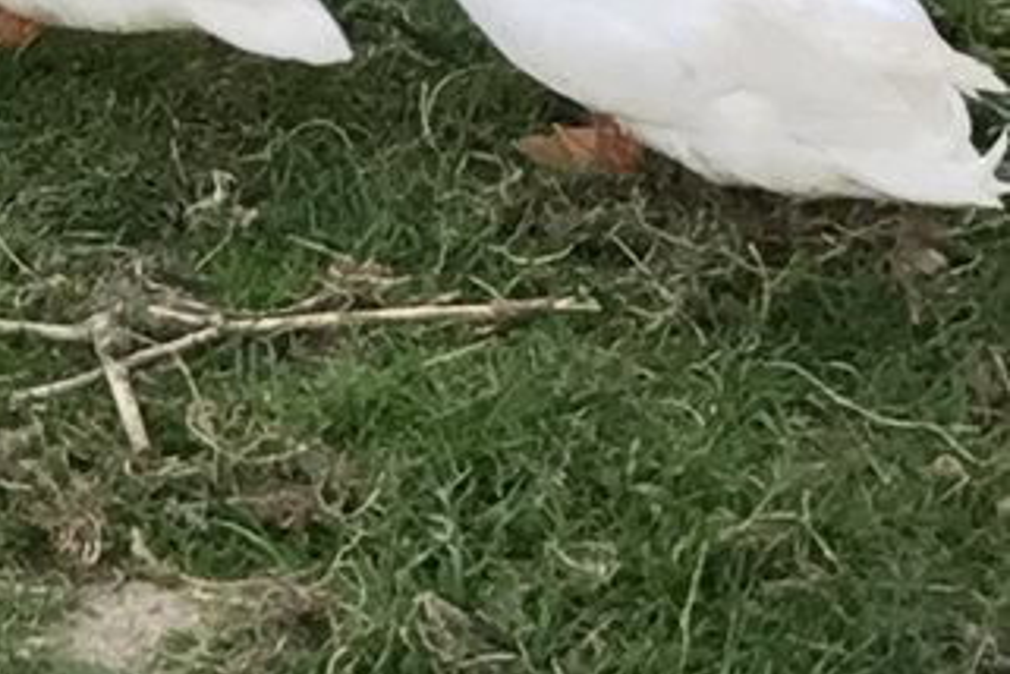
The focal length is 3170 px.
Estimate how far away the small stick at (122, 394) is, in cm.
330.9
